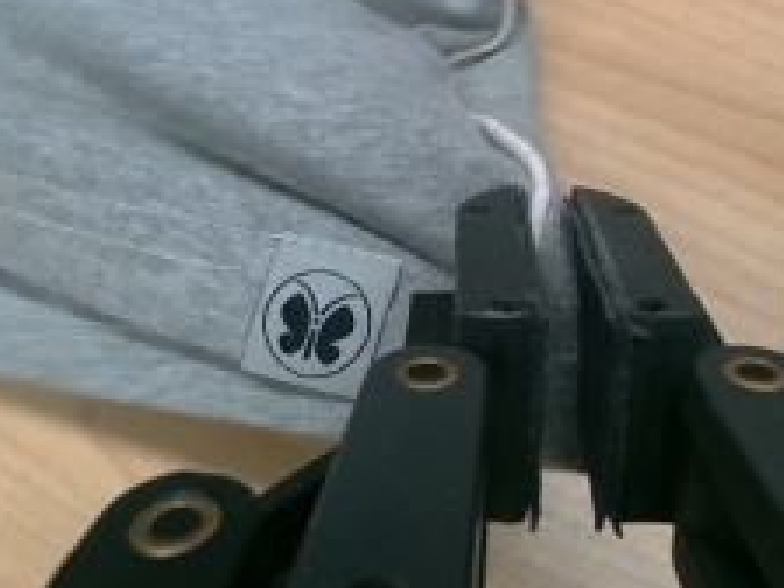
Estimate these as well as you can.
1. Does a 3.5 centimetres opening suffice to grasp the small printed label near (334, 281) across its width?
Yep.
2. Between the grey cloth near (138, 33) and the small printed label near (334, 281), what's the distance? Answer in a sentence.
In the real scene, the grey cloth near (138, 33) and the small printed label near (334, 281) are separated by 7.2 centimetres, point to point.
